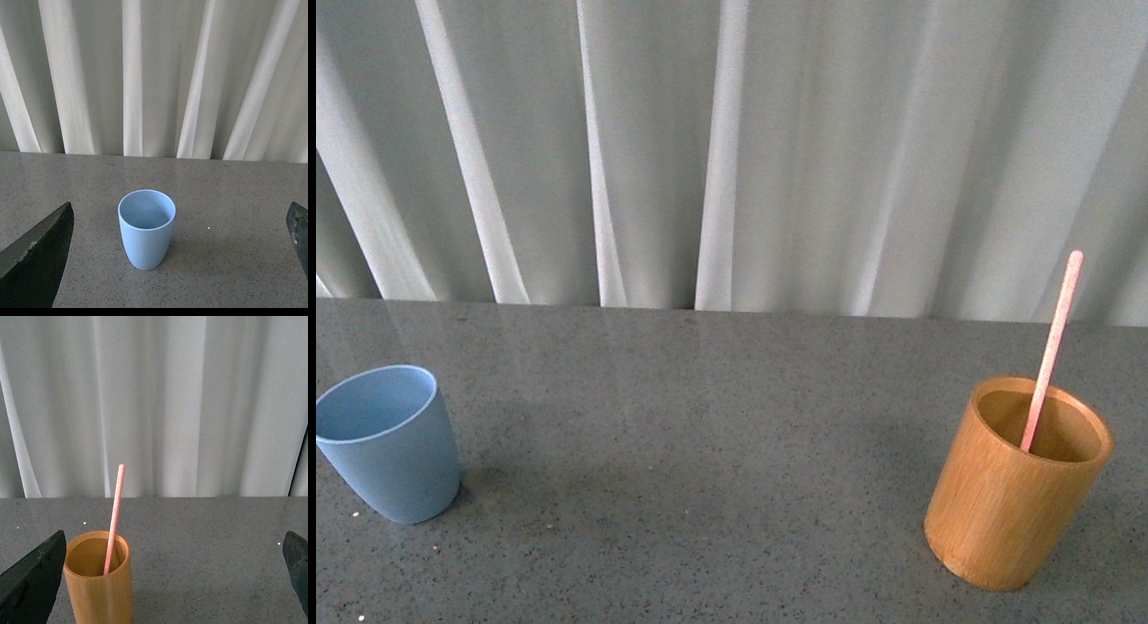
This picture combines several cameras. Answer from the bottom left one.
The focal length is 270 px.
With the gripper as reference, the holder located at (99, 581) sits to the left.
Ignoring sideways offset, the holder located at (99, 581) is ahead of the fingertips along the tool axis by 11 centimeters.
